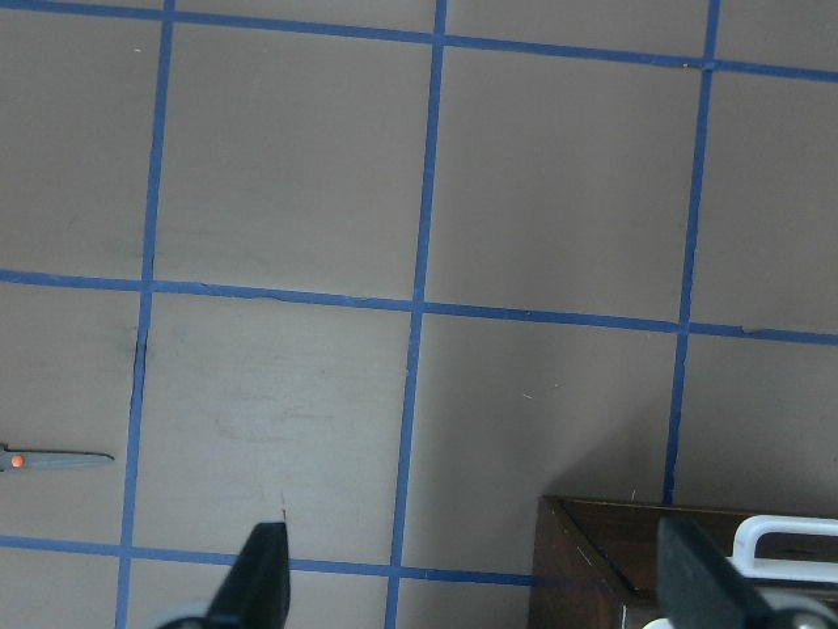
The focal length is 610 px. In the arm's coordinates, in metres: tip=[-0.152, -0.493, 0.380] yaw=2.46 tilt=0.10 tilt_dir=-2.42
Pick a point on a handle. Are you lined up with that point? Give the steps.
Handle: at (754, 527)
Spot straight below the gripper: (429, 378)
Offset right in the image: about 0.201 m
Offset up in the image: about -0.080 m
Image right, in the arm's axes = (cos(yaw), sin(yaw)) = (cos(2.46), sin(2.46)) = (-0.777, 0.630)
Image up, in the arm's axes = (-sin(yaw), cos(yaw)) = (-0.630, -0.777)
Move = offset right * image right + offset up * image up = 0.201 * (-0.777, 0.630) + (-0.080) * (-0.630, -0.777) = (-0.106, 0.189) m
New position = tip + move = (-0.152, -0.493) + (-0.106, 0.189) = (-0.258, -0.304) m
Length of the move = sqrt((-0.106)^2 + 0.189^2) = 0.217 m
Lined up (within 0.02 m)? 0.217 >= 0.02, so no
